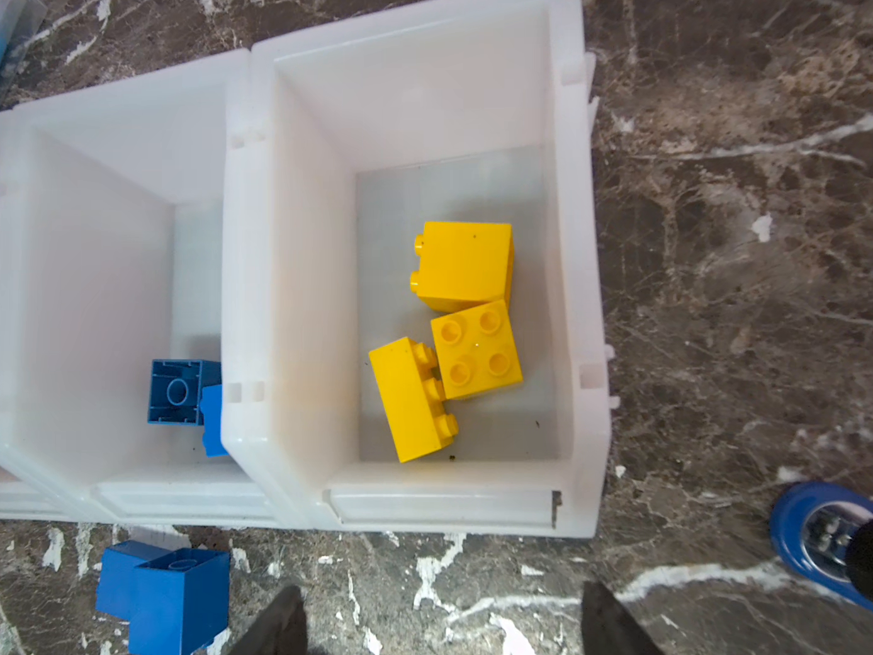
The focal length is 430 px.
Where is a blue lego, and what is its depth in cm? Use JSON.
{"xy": [181, 380], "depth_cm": 22.2}
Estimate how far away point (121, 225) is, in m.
0.224
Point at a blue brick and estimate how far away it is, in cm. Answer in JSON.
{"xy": [181, 584], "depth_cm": 20.4}
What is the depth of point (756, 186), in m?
0.190
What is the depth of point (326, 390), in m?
0.186
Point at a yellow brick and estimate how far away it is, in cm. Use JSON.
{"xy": [403, 361], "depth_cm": 18.4}
